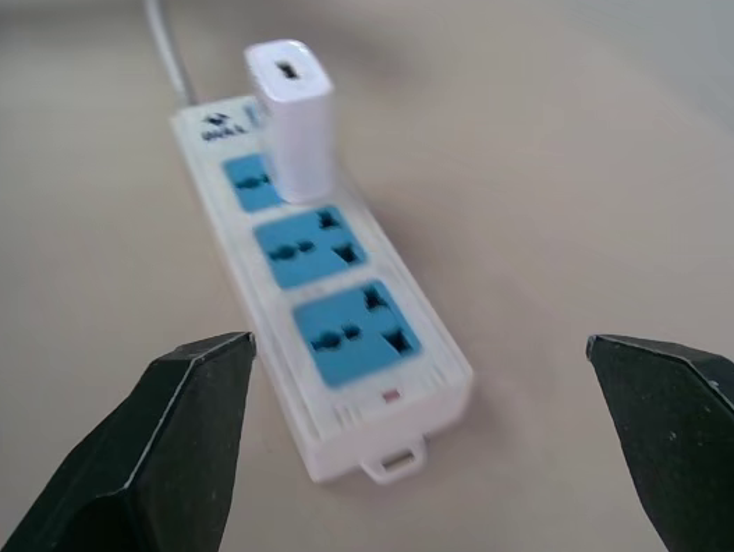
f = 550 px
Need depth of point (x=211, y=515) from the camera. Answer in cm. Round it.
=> Somewhere near 8 centimeters.
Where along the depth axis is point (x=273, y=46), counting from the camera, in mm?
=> It's roughly 205 millimeters from the lens.
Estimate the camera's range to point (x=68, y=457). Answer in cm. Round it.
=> It's 6 centimeters away.
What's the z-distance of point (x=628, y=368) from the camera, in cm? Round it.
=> 9 centimeters from the camera.
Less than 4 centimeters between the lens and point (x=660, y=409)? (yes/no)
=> No.
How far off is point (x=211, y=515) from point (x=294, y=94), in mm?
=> Roughly 146 millimeters.
